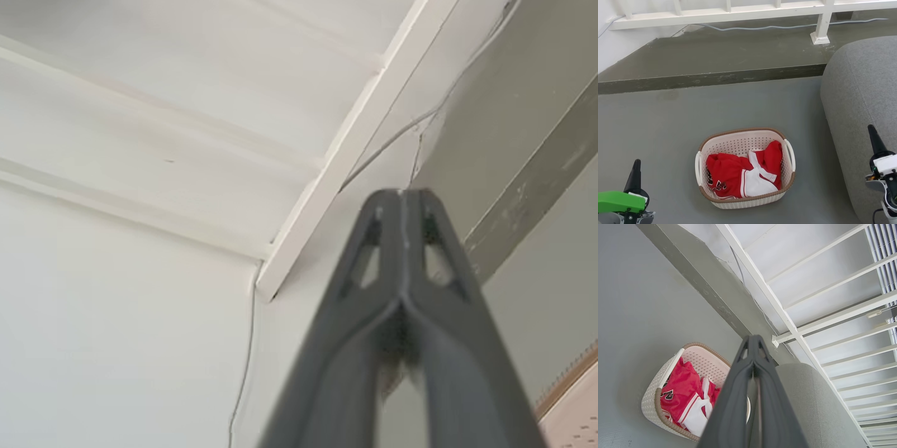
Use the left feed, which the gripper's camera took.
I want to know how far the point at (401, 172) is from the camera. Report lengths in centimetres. 111.5 centimetres.
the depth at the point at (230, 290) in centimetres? 107.3 centimetres.
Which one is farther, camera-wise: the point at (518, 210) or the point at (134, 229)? The point at (134, 229).
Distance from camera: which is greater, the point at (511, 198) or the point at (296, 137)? The point at (296, 137).
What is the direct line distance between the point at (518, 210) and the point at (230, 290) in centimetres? 50.5 centimetres.
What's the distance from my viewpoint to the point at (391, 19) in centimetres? 101.6 centimetres.
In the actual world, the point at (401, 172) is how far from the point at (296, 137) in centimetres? 20.2 centimetres.
